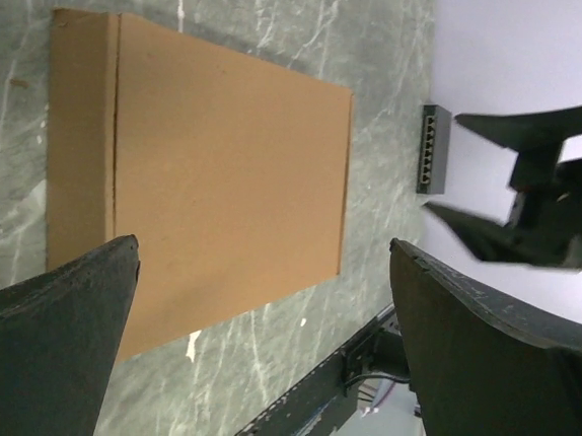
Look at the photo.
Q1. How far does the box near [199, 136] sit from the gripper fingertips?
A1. 13.5 centimeters

